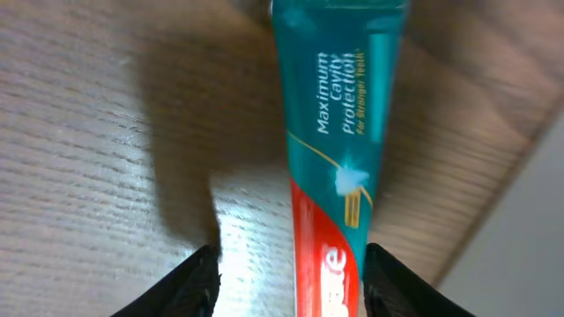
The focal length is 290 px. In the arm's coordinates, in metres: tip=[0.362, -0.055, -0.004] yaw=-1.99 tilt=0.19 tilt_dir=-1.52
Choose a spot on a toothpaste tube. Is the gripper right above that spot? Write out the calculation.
Toothpaste tube: at (337, 34)
Going straight down, the gripper lands at: (277, 244)
Gap right in the image ≈ 0.013 m
Gap up in the image ≈ 0.068 m
Image right, in the arm's axes = (cos(yaw), sin(yaw)) = (cos(-1.99), sin(-1.99)) = (-0.407, -0.913)
Image up, in the arm's axes = (-sin(yaw), cos(yaw)) = (0.913, -0.407)
Move = gap right × image right + gap up × image up = 0.013 × (-0.407, -0.913) + 0.068 × (0.913, -0.407) = (0.057, -0.040) m
Target = tip + move = (0.362, -0.055) + (0.057, -0.040) = (0.419, -0.095) m
Distance to move = √(0.057² + (-0.040)²) = 0.070 m
Lined up (within 0.02 m)? 0.070 ≥ 0.02, so no
